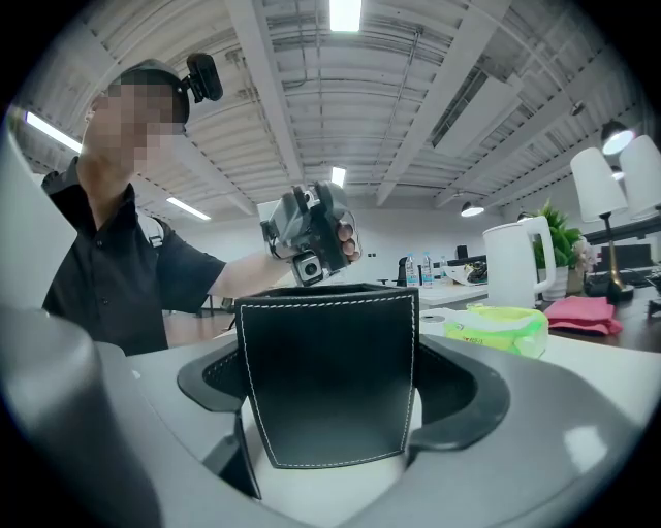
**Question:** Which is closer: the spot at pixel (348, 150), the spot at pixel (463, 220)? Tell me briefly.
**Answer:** Pretty sure it's the spot at pixel (348, 150).

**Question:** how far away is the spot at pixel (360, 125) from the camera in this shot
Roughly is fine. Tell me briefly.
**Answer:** Approximately 1.9m.

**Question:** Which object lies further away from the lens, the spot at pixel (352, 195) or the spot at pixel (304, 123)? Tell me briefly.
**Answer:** The spot at pixel (352, 195) is more distant.

